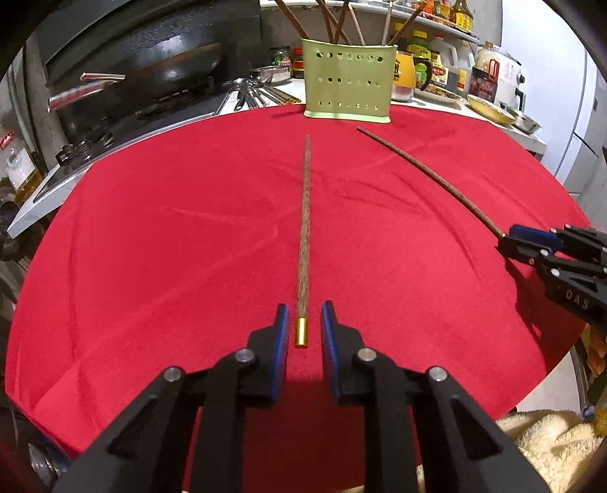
1. What's the distance from my viewpoint to point (434,333) (centimetres)?
11.9 cm
2. Depth estimate for the red cloth at (152,247), please. In centimetres, please.
17.1 cm
3. camera to point (453,314) distance pls
In centimetres, please.
12.5 cm
4. How far is the green perforated holder at (349,87) from me, looking through this camera (centimetres)?
27.6 cm
5. Along the viewing direction, how far away is point (132,299) (centimetres)?
14.0 cm
6. Which is nearer in depth, point (301,311) or point (142,194)?
point (301,311)
